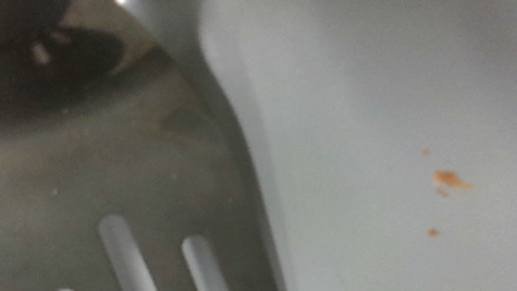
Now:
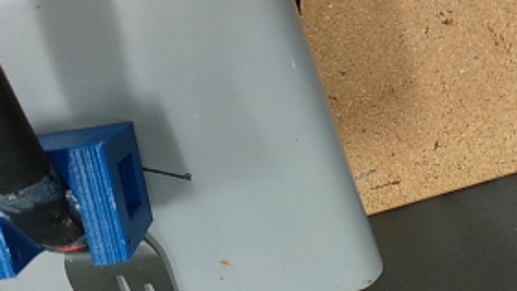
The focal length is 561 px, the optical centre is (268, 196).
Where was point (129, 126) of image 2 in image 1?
out of view
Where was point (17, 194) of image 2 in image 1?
out of view
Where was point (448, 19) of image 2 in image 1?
out of view
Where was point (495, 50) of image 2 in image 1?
out of view
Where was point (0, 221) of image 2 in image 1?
out of view
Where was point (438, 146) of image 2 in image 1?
out of view
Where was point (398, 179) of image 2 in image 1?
out of view
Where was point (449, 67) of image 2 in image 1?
out of view
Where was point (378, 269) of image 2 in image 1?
out of view
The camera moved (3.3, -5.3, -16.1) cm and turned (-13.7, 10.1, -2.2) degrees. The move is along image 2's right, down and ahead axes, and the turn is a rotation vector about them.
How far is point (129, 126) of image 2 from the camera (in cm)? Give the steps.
In image 1: out of view, so can't triangulate
Estimated depth ≈ 20.6 cm
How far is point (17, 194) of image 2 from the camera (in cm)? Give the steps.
In image 1: out of view, so can't triangulate
Estimated depth ≈ 16.4 cm
